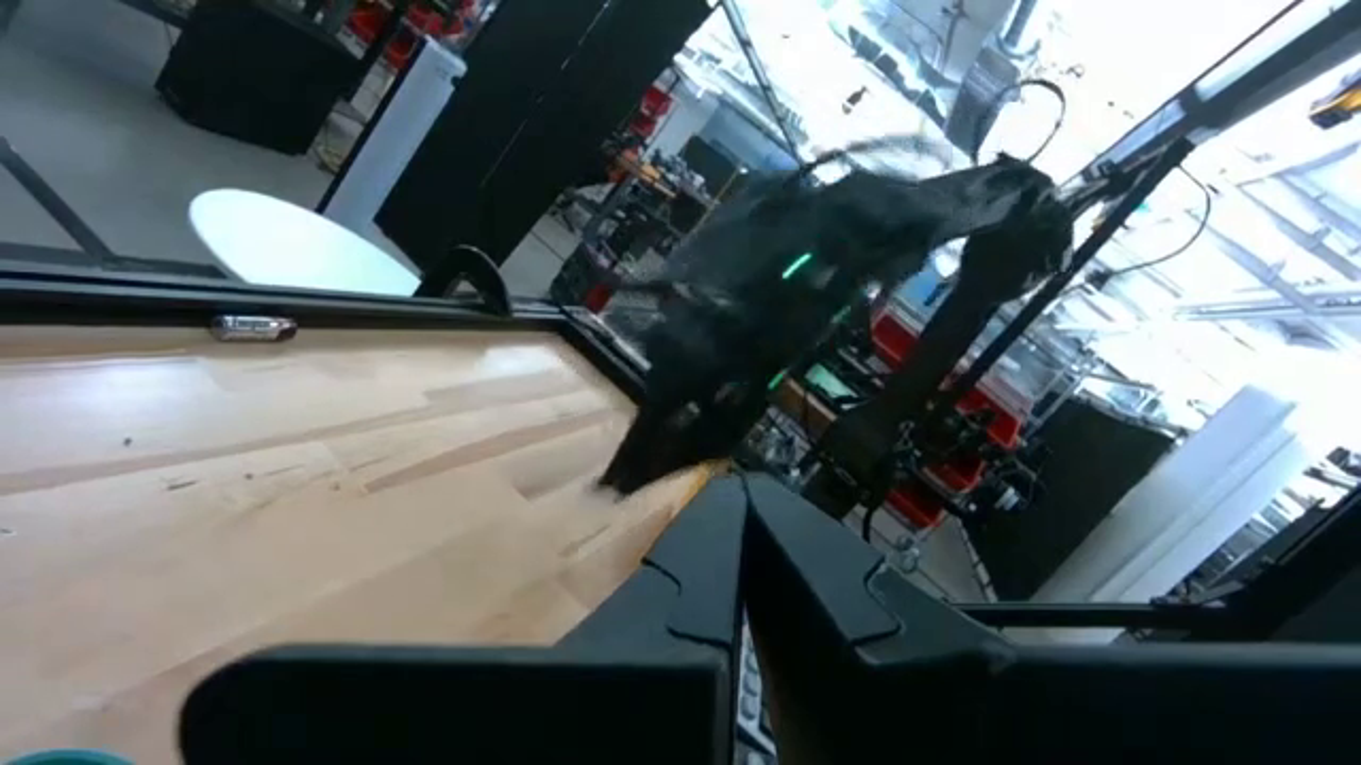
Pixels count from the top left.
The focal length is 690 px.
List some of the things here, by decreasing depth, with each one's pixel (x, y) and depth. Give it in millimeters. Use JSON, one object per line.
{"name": "white panel", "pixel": [692, 109], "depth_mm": 4413}
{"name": "black panel", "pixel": [1096, 457], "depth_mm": 4012}
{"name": "white panel", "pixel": [1228, 472], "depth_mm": 3495}
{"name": "black box", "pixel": [260, 73], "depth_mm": 2945}
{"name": "black panel", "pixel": [605, 81], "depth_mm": 2650}
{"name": "black panel", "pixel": [519, 54], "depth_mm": 2544}
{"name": "white panel", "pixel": [426, 88], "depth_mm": 2378}
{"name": "white round stool", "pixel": [260, 239], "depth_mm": 973}

